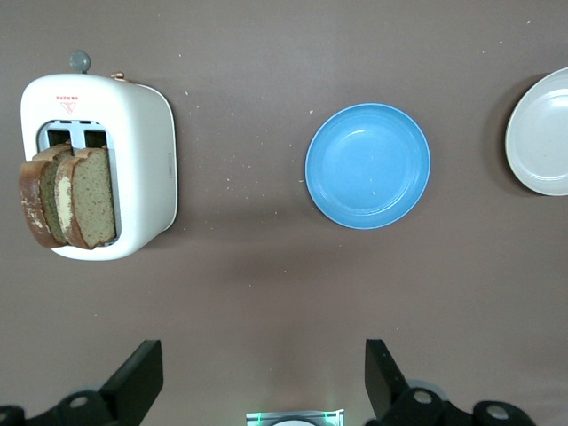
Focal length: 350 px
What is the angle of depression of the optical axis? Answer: 76°
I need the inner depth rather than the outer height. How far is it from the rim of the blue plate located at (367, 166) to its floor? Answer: 1.6 cm
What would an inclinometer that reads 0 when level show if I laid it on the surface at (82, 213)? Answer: 88°
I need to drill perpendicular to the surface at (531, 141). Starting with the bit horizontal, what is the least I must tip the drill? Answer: 88°
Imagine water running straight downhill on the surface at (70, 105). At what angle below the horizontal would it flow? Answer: 3°
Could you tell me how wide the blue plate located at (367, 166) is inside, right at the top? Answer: 18.7 cm
